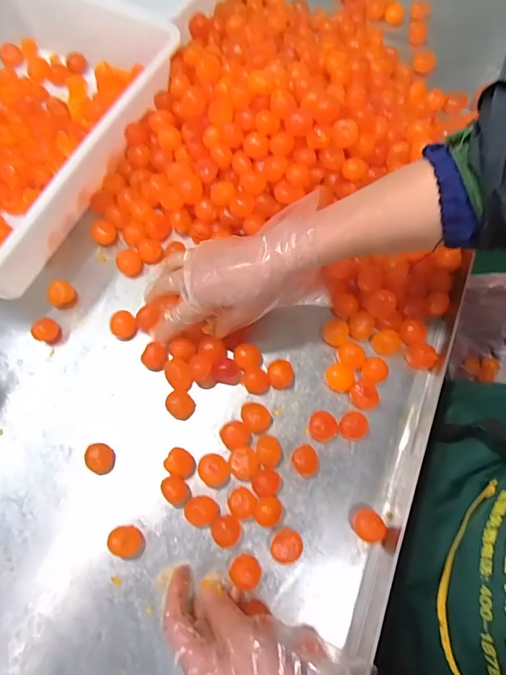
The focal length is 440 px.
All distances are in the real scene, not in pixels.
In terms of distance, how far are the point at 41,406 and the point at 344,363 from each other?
1.093 feet

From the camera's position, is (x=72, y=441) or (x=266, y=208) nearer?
(x=72, y=441)

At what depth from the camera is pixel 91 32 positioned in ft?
1.969

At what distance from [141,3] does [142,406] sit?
2.299 feet

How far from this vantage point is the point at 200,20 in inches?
24.22

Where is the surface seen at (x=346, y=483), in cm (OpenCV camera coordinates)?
(9.7, 15.1, 45.6)

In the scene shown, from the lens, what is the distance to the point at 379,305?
487 millimetres

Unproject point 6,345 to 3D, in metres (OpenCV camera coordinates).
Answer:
(-0.282, 0.009, 0.505)

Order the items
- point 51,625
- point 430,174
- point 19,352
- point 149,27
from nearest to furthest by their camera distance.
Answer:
point 430,174 < point 51,625 < point 19,352 < point 149,27

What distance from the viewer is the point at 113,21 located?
574mm

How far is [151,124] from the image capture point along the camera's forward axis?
0.551 meters

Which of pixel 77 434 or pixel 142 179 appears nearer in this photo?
pixel 77 434

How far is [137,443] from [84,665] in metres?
0.199

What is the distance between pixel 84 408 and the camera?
475 millimetres

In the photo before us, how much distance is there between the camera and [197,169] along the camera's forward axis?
1.740 ft

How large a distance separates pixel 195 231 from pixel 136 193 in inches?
3.69

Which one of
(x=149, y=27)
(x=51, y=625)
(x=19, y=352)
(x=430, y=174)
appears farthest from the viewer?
(x=149, y=27)

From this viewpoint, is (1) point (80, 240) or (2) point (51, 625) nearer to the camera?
(2) point (51, 625)

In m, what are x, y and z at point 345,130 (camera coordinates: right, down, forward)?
(0.105, -0.234, 0.498)

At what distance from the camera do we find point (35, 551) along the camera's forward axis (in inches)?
16.82

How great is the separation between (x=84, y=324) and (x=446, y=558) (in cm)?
45.8

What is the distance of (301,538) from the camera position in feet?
1.408

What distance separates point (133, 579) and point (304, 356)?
0.934 ft
